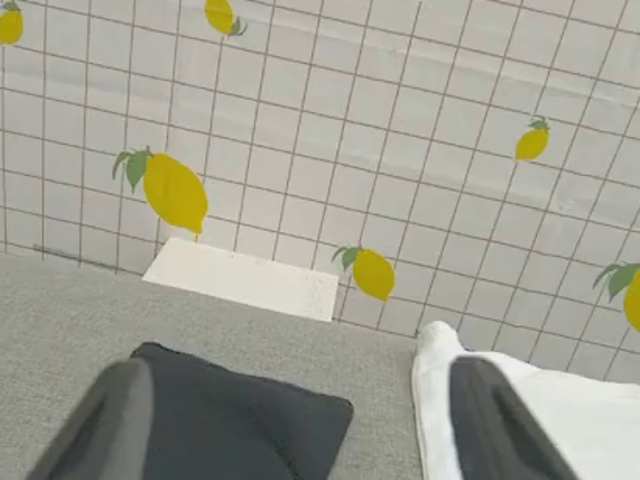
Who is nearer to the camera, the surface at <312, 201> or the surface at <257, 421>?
the surface at <257, 421>

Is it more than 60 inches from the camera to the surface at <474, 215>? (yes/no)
no

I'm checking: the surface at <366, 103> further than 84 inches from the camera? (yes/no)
no

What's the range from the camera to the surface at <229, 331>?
16.4 inches

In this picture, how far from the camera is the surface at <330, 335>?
17.1 inches

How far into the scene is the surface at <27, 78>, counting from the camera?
35.6 inches

